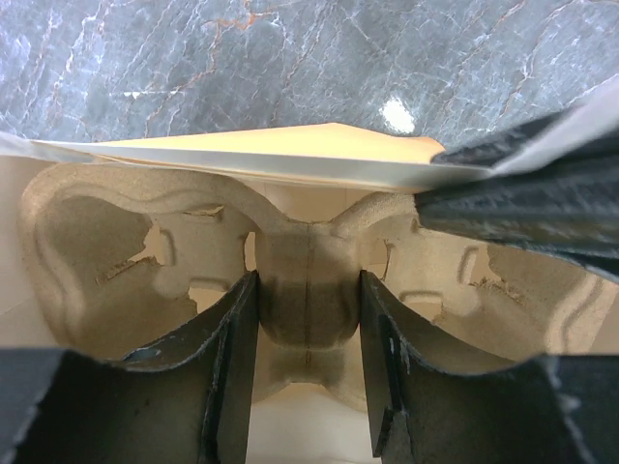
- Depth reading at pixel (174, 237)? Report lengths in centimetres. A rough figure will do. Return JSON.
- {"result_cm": 17}
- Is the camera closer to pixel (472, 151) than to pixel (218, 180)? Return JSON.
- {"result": true}
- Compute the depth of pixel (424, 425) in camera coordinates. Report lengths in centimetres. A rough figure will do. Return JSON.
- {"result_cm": 7}
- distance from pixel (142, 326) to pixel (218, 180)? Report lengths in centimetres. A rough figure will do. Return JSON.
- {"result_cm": 9}
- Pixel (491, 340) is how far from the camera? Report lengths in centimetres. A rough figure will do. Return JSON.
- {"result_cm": 16}
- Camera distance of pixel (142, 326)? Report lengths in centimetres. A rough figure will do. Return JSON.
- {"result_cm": 17}
